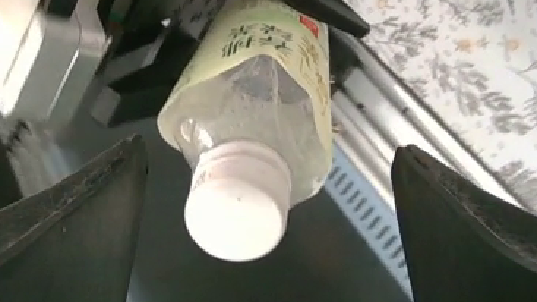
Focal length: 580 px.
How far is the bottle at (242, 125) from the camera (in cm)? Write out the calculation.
Physical size: about 6.4 cm
Edges: (174, 87), (327, 173)
Size in the image = sqrt((327 - 174)^2 + (173 - 87)^2) = 176 px
Distance = focal length * physical size / size in the image = 580 * 6.4 / 176 = 21.1 cm
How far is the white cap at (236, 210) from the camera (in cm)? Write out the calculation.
Physical size: about 3.6 cm
Edges: (227, 260), (250, 141)
Size in the image = sqrt((250 - 227)^2 + (260 - 141)^2) = 121 px
Distance = focal length * physical size / size in the image = 580 * 3.6 / 121 = 17.3 cm
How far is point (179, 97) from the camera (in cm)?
20.6
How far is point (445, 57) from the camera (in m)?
0.520
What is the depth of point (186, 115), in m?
0.203
